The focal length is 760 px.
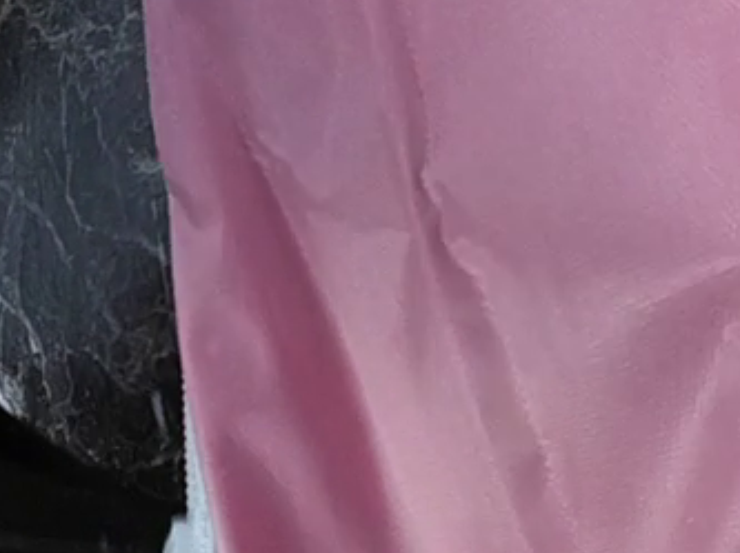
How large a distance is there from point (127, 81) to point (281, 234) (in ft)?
0.263

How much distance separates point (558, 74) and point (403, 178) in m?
0.024

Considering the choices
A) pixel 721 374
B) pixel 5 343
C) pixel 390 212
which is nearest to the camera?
pixel 721 374

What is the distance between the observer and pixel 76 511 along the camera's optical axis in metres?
0.100

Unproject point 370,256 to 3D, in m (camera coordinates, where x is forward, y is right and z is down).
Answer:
(0.101, 0.000, -0.003)

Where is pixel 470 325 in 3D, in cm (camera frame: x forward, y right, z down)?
(9.5, 1.3, 0.6)

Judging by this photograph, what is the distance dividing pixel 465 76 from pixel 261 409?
52 mm

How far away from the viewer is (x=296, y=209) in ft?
0.352

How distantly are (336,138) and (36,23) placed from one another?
150 millimetres

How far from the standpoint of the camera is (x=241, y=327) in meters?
0.104

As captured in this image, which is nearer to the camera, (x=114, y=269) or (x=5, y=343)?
(x=114, y=269)

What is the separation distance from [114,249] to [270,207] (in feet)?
0.221

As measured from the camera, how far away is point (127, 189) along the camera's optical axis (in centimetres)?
15.8

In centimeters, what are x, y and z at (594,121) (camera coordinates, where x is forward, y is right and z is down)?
(8.5, 2.6, -1.8)

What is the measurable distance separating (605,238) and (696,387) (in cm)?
2.0

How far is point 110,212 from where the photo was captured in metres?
0.163

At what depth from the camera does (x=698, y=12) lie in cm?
7.8

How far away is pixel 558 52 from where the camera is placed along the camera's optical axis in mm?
88

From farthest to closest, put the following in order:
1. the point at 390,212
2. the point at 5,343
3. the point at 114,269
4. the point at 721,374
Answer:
the point at 5,343 → the point at 114,269 → the point at 390,212 → the point at 721,374

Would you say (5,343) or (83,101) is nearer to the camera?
(83,101)

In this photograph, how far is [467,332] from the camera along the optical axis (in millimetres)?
95

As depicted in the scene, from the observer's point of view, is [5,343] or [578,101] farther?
[5,343]

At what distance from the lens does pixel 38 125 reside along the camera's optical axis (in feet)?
0.637
